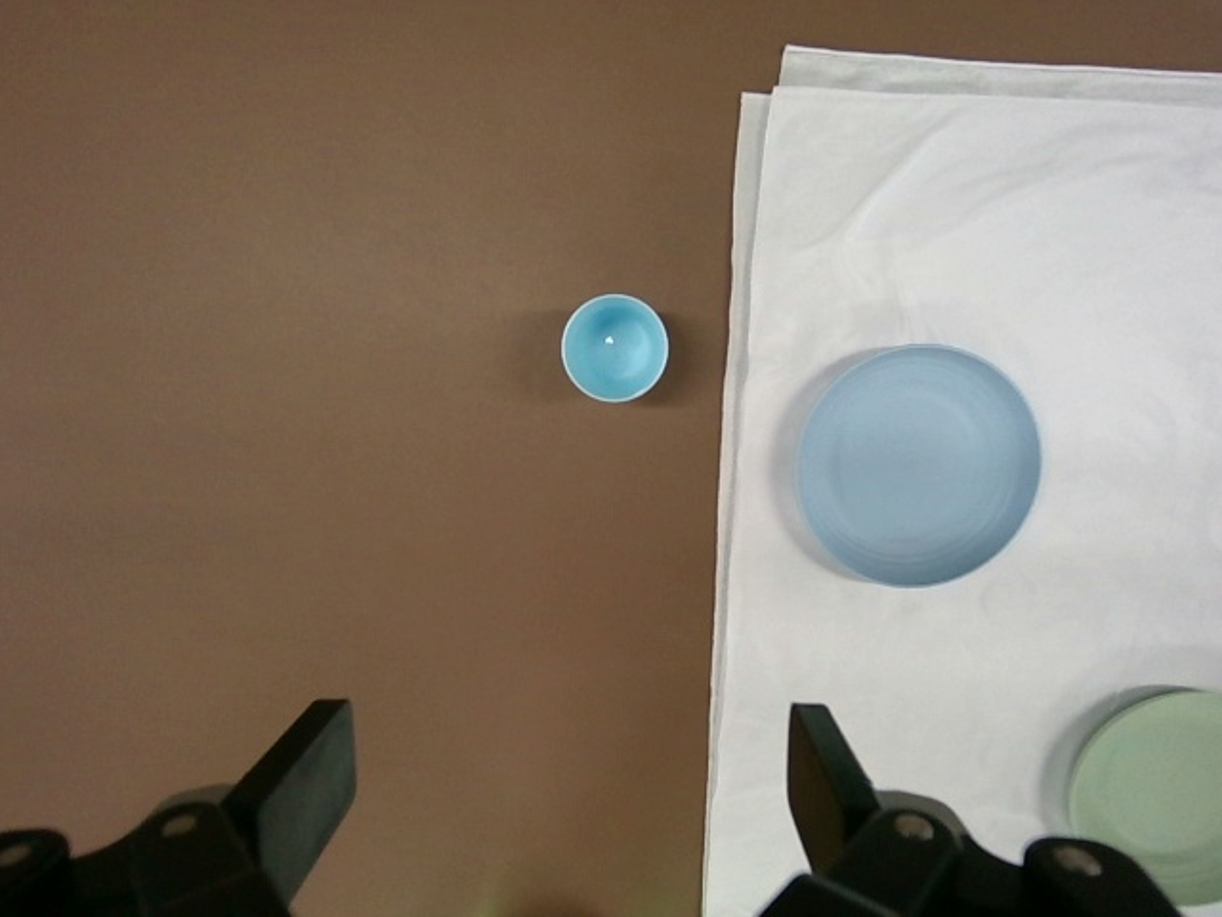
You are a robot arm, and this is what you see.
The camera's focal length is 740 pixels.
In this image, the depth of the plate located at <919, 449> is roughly 60.5 centimeters.
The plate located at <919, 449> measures 19.7 centimeters across.
